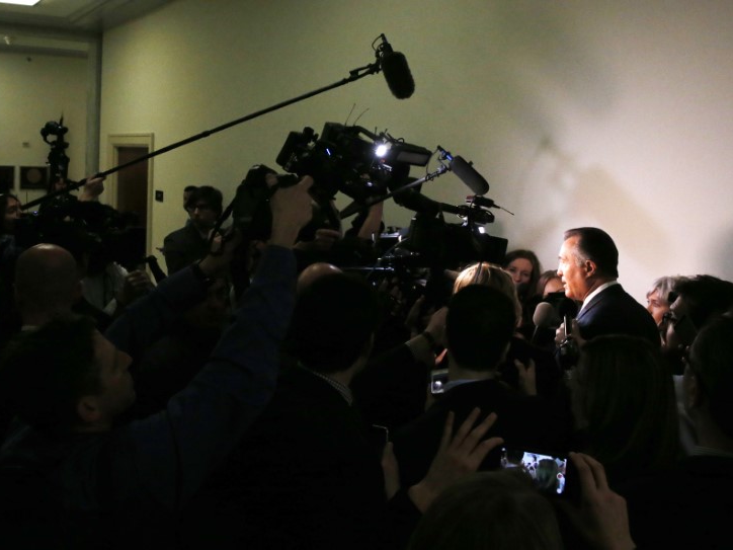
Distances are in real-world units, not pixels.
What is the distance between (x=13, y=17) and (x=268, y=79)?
3526mm

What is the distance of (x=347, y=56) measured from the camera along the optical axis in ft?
19.8

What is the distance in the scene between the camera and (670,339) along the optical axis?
8.85 feet

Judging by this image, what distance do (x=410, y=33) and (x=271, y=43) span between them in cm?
172

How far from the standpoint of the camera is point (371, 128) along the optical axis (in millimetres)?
5809

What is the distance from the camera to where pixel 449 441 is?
1.44 meters

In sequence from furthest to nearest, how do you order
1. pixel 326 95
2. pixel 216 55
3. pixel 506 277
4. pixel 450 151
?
pixel 216 55 > pixel 326 95 > pixel 450 151 > pixel 506 277

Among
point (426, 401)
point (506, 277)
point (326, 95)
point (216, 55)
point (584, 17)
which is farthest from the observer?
point (216, 55)

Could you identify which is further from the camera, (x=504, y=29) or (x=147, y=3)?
(x=147, y=3)

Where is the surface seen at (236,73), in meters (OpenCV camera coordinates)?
(-1.10, -1.70, 7.25)

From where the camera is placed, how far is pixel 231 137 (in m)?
7.38

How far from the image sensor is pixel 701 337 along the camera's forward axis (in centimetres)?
140

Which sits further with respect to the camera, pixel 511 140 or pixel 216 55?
pixel 216 55

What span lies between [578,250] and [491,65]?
1972mm

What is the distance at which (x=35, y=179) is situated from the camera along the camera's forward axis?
11928 mm

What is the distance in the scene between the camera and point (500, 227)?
498 cm

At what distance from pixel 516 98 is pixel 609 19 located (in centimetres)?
71

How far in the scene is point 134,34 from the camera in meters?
8.92

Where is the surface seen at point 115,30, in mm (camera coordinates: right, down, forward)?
(-2729, -2659, 9349)

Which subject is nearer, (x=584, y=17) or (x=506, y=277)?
(x=506, y=277)

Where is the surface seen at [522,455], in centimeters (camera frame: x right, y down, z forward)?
(25, 29, 136)

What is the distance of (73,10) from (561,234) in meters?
6.09

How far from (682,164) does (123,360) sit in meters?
3.29
